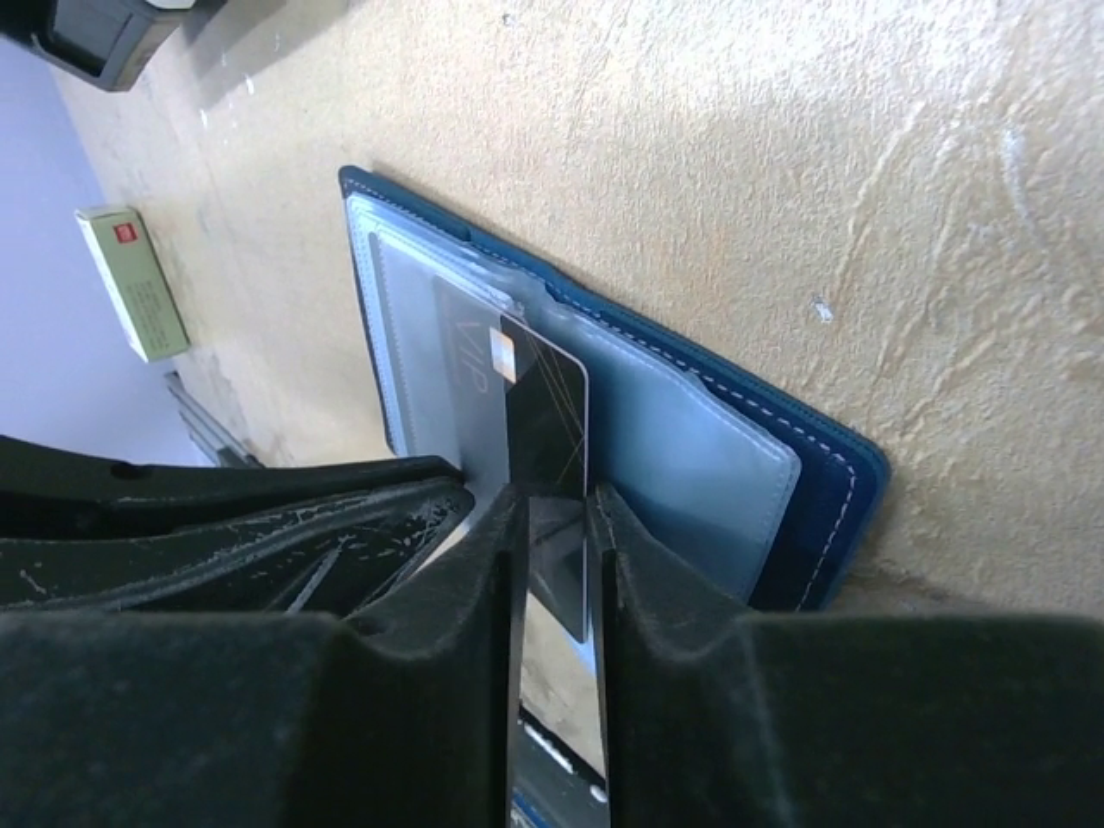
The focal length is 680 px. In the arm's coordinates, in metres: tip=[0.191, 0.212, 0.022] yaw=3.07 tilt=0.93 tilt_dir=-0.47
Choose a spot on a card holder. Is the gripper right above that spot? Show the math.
Card holder: at (846, 470)
Where the gripper would land: (563, 492)
Error right in the picture ≈ 0.057 m
Error up in the picture ≈ 0.035 m
Picture right, in the arm's axes = (cos(yaw), sin(yaw)) = (cos(3.07), sin(3.07)) = (-0.997, 0.072)
Picture up, in the arm's axes = (-sin(yaw), cos(yaw)) = (-0.072, -0.997)
Move = error right × picture right + error up × picture up = 0.057 × (-0.997, 0.072) + 0.035 × (-0.072, -0.997) = (-0.059, -0.031) m
Goal = tip + move = (0.191, 0.212) + (-0.059, -0.031) = (0.132, 0.181) m
Distance to move = √((-0.059)² + (-0.031)²) = 0.067 m
Lined up (within 0.02 m)? 0.067 ≥ 0.02, so no
